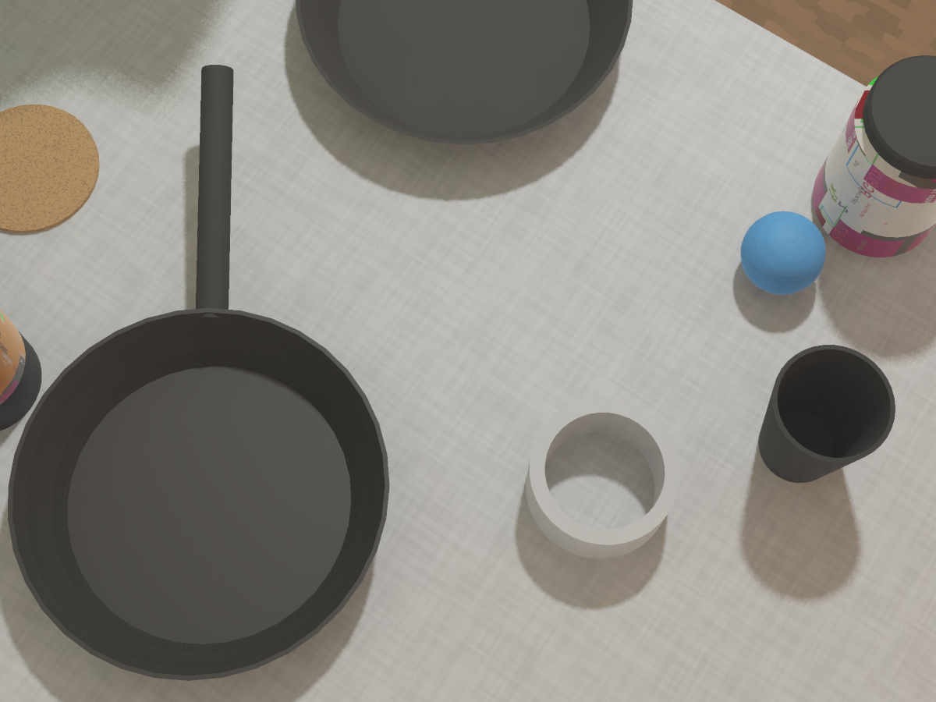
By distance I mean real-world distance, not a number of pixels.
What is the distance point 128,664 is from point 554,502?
27.8 cm

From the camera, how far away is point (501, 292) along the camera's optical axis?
1.008m

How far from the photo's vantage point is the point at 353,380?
0.939 m

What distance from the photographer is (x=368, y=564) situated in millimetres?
901

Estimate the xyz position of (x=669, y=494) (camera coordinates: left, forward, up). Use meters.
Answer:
(-0.127, 0.914, -0.090)

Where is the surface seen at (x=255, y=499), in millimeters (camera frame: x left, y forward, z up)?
(140, 955, -98)

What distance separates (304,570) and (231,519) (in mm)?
60

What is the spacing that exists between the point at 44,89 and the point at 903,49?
145.3cm

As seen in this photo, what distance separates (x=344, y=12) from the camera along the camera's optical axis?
1.073 meters

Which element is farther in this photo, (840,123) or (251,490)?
(840,123)

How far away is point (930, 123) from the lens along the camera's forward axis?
89.8cm

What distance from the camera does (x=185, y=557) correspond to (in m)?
0.943

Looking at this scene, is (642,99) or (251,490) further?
(642,99)

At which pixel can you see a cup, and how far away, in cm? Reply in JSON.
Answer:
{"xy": [825, 413], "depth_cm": 96.6}

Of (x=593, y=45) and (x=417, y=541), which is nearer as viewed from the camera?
(x=417, y=541)

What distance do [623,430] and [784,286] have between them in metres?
0.146

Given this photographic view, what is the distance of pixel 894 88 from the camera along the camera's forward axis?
905 millimetres

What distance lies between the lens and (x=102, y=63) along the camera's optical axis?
106.2 cm
